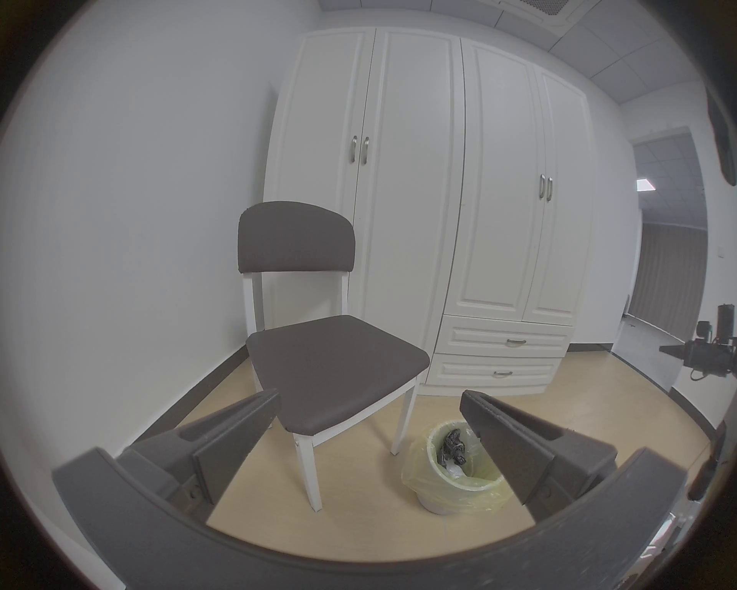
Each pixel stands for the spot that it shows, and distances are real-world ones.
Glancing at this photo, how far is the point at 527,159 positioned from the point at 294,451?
1.452 m

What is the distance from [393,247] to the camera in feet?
2.445

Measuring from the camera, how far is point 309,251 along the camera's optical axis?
585mm

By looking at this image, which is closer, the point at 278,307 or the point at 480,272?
the point at 480,272

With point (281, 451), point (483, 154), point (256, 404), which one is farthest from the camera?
point (483, 154)

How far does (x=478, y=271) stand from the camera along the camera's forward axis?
0.738 meters

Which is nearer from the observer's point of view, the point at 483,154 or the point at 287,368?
the point at 287,368

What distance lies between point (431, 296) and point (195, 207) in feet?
3.352

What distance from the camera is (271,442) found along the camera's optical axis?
57.9 cm

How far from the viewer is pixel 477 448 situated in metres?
0.453

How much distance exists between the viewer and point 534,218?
65.1cm

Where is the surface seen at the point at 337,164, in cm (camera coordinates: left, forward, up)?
(11.5, 67.4, 50.5)

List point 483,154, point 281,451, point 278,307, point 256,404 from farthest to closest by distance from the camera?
point 278,307 → point 483,154 → point 281,451 → point 256,404

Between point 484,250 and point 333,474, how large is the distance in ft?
3.206

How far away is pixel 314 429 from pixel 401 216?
70.4cm

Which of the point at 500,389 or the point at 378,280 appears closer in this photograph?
the point at 378,280

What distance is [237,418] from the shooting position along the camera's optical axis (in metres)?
0.060

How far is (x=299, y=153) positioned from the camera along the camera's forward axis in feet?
2.200

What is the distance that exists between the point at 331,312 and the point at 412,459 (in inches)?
24.02

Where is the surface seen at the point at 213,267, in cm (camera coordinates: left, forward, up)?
(69.6, 75.8, 13.0)

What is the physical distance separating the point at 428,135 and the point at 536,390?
1411mm

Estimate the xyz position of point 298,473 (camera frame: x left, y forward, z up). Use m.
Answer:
(0.223, 0.487, -0.573)

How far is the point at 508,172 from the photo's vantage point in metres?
0.616
